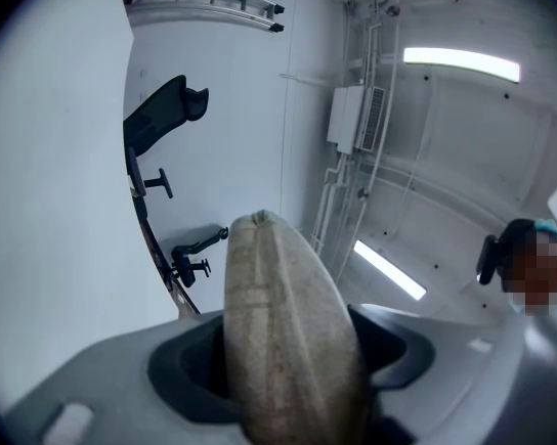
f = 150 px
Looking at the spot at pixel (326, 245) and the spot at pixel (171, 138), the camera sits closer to the spot at pixel (171, 138).
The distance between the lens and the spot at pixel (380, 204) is 2.4 m.
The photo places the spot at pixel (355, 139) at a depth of 1.9 m.
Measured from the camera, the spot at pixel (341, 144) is 2.0 m away.
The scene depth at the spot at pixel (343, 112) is 1.8 m.
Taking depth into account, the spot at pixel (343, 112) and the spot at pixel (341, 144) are 0.5 m apart.
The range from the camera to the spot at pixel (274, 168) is 2.3 m.
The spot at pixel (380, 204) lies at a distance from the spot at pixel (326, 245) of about 1.4 m.
